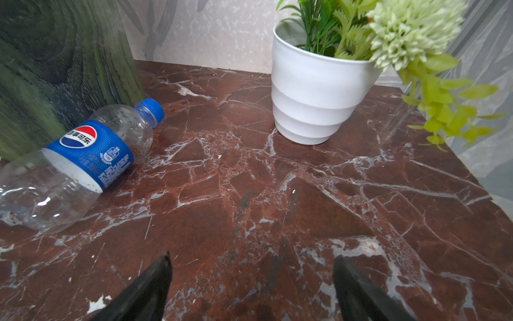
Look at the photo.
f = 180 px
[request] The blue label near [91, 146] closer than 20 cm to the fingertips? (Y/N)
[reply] Y
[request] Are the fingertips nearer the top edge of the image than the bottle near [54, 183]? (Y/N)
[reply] N.
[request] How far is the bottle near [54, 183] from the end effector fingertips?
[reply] Around 16.6 cm to the bottle near [54, 183].
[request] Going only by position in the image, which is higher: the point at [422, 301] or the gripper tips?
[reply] The gripper tips are higher in the image.
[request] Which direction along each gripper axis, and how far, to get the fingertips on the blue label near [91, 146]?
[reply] It's 14.2 cm left, 2.5 cm up and 9.3 cm forward in the gripper's frame.
